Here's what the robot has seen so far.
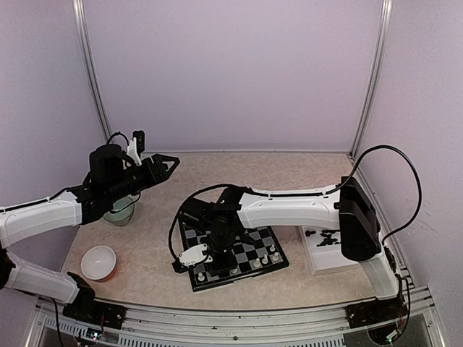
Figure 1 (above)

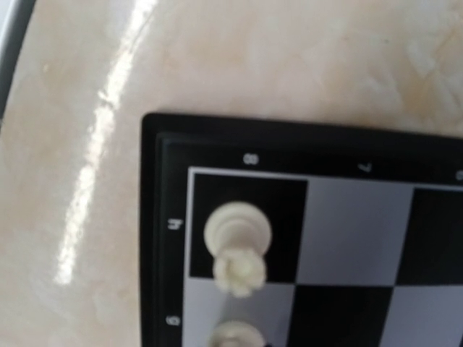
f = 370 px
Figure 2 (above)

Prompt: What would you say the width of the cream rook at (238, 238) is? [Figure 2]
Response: About 1.6 centimeters.

